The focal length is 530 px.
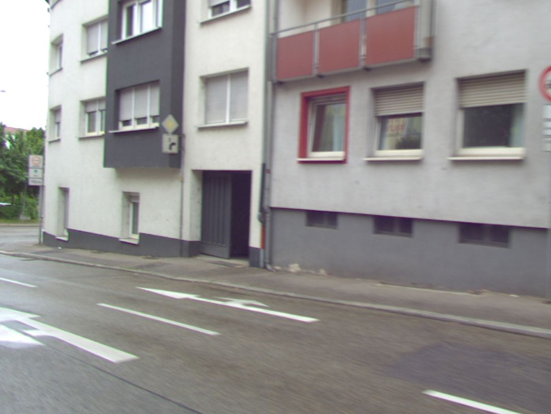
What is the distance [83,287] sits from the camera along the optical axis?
475 inches

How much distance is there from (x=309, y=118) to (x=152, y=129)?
6469 millimetres

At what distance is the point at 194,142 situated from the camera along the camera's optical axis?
15.1 metres

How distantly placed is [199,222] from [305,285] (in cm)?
523

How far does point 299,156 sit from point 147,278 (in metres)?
4.96

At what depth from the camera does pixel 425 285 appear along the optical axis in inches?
369

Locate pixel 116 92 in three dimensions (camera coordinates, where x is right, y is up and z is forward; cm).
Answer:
(-506, 359, 1785)

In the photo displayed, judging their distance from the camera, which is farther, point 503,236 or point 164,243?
point 164,243

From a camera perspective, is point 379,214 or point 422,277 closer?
point 422,277

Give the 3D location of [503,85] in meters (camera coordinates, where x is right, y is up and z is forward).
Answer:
(3.83, 1.99, 8.37)

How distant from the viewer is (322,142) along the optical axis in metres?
13.9

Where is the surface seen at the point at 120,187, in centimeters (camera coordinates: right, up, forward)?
(-507, 66, 1842)

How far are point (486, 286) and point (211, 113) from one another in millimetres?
9156

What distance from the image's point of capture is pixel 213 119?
1477 centimetres

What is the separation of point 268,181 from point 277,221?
942 mm

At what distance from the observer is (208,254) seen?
1519cm

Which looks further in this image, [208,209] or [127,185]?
[127,185]

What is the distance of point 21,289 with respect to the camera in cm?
1175

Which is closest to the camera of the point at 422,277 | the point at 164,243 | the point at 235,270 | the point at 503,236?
the point at 503,236

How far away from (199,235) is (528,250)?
979 cm

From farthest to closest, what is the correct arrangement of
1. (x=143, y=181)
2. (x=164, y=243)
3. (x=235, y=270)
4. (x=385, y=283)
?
(x=143, y=181) > (x=164, y=243) > (x=235, y=270) > (x=385, y=283)

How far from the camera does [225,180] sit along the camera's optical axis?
1461 cm

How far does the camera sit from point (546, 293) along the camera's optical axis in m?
7.68
